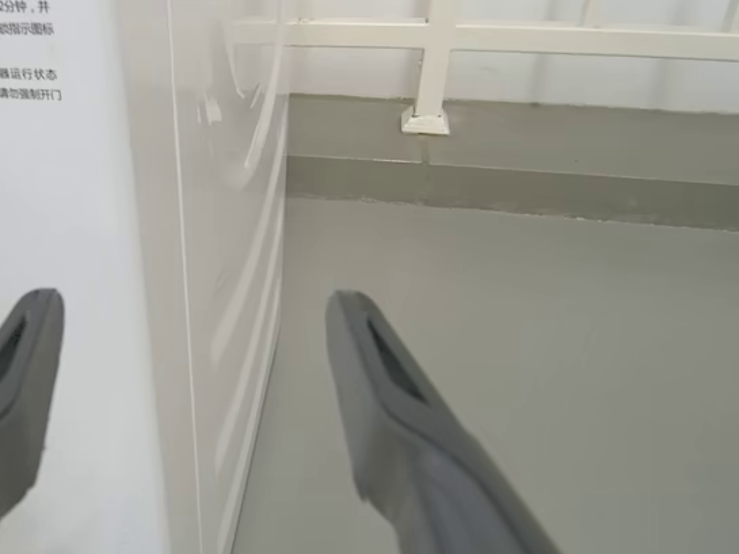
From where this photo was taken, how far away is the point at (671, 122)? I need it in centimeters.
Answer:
111.1 cm.
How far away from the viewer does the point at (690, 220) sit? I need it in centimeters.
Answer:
101.1 cm.
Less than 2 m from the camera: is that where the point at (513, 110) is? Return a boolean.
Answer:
True
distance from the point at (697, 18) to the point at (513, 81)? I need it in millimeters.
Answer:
245 mm.
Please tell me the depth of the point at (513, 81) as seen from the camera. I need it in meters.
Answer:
1.113 m.
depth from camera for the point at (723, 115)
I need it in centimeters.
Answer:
114.2 cm.
